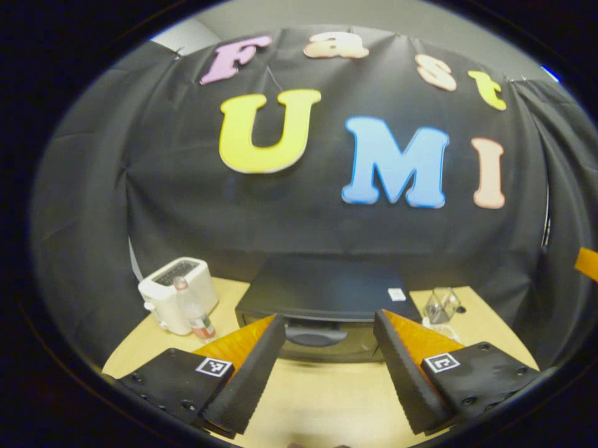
How far away does the bottle located at column 194, row 311 sit from the point where this was shot?
Roughly 39 cm.
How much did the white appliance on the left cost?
Can't tell from the photo.
Based on this photo, what's the distance between the oven located at column 323, row 292 and the bottle located at column 194, row 311?
Around 32 cm, point to point.
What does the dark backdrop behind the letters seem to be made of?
It seems to be made of black fabric, with visible folds and wrinkles.
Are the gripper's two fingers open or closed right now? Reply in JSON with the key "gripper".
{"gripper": "open"}
